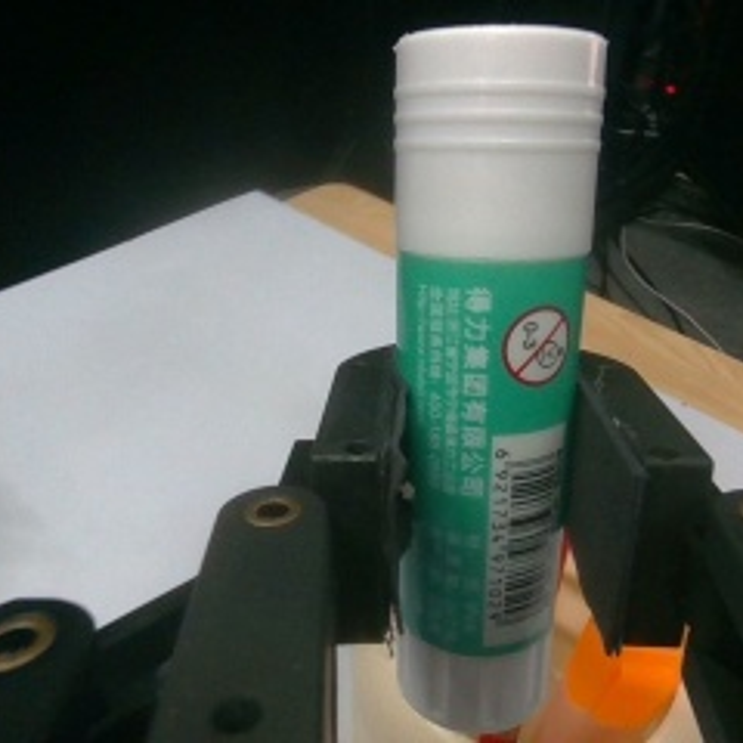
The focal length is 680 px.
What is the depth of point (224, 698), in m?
0.047
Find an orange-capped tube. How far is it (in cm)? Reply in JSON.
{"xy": [614, 701], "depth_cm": 16.5}
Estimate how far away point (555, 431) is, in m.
0.090
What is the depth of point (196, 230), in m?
0.531
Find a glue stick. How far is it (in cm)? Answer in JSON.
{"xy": [499, 85], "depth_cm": 7.5}
